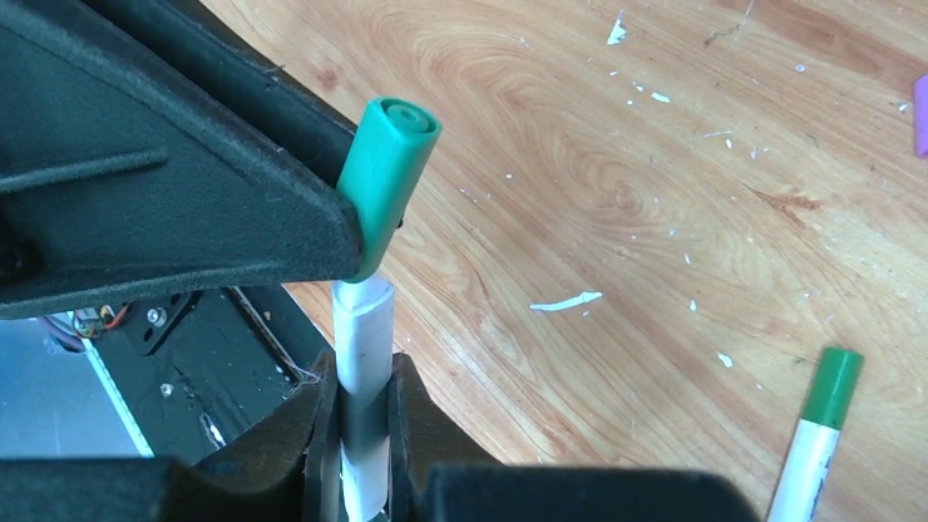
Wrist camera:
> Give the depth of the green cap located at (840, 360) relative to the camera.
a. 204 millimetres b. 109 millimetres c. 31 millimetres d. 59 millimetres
a
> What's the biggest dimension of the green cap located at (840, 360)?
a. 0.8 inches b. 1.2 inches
b
